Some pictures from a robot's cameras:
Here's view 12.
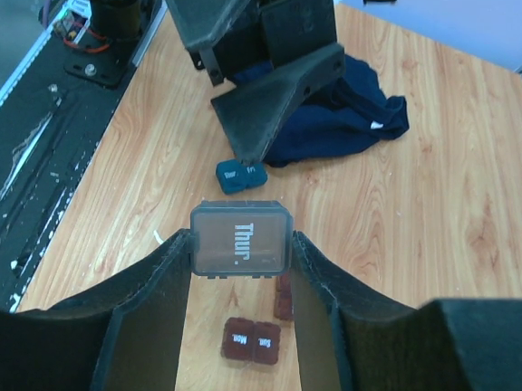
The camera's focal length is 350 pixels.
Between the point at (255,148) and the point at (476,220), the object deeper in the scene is the point at (476,220).
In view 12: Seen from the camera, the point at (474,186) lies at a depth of 22.5 in.
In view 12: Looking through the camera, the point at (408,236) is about 19.4 in away.
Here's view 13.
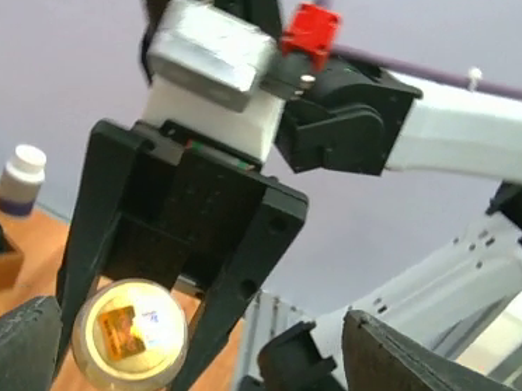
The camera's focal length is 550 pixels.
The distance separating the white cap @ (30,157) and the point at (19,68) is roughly 6.9 in.
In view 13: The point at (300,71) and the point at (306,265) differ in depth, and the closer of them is the point at (300,71).
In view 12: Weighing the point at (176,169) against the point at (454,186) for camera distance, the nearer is the point at (176,169).
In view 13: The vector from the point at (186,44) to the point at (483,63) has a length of 23.0 in.
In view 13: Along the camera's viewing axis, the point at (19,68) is 29.7 in out.
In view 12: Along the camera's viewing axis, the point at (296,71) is 9.4 in out.
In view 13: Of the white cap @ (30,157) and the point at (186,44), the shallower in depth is the point at (186,44).
